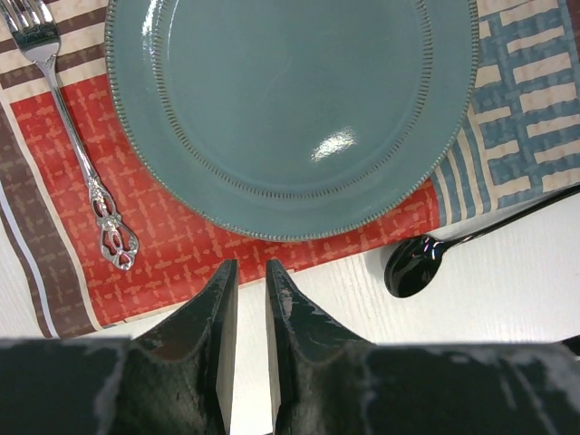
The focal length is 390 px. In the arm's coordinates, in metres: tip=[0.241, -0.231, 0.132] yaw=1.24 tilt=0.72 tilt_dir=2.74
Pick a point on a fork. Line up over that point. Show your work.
Fork: at (27, 32)
Where the gripper would land: (242, 221)
Gap right in the picture: about -0.127 m
Gap up in the picture: about 0.116 m
Picture right, in the arm's axes = (cos(yaw), sin(yaw)) = (cos(1.24), sin(1.24)) = (0.325, 0.946)
Picture up, in the arm's axes = (-sin(yaw), cos(yaw)) = (-0.946, 0.325)
Move = gap right * picture right + gap up * picture up = -0.127 * (0.325, 0.946) + 0.116 * (-0.946, 0.325) = (-0.151, -0.082) m
Target = tip + move = (0.241, -0.231) + (-0.151, -0.082) = (0.090, -0.313) m
Distance to move = sqrt((-0.151)^2 + (-0.082)^2) = 0.172 m
Already lined up (within 0.02 m)? 0.172 >= 0.02, so no
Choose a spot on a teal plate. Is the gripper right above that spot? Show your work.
Teal plate: at (291, 101)
Where the gripper would land: (242, 221)
Gap right in the picture: about 0.033 m
Gap up in the picture: about 0.075 m
Picture right, in the arm's axes = (cos(yaw), sin(yaw)) = (cos(1.24), sin(1.24)) = (0.325, 0.946)
Picture up, in the arm's axes = (-sin(yaw), cos(yaw)) = (-0.946, 0.325)
Move = gap right * picture right + gap up * picture up = 0.033 * (0.325, 0.946) + 0.075 * (-0.946, 0.325) = (-0.060, 0.056) m
Target = tip + move = (0.241, -0.231) + (-0.060, 0.056) = (0.181, -0.175) m
Distance to move = sqrt((-0.060)^2 + 0.056^2) = 0.082 m
Lined up (within 0.02 m)? 0.082 >= 0.02, so no
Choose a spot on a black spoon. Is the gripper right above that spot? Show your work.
Black spoon: at (414, 263)
Where the gripper would land: (242, 221)
Gap right in the picture: about 0.119 m
Gap up in the picture: about -0.032 m
Picture right, in the arm's axes = (cos(yaw), sin(yaw)) = (cos(1.24), sin(1.24)) = (0.325, 0.946)
Picture up, in the arm's axes = (-sin(yaw), cos(yaw)) = (-0.946, 0.325)
Move = gap right * picture right + gap up * picture up = 0.119 * (0.325, 0.946) + (-0.032) * (-0.946, 0.325) = (0.069, 0.102) m
Target = tip + move = (0.241, -0.231) + (0.069, 0.102) = (0.310, -0.129) m
Distance to move = sqrt(0.069^2 + 0.102^2) = 0.123 m
Lined up (within 0.02 m)? 0.123 >= 0.02, so no
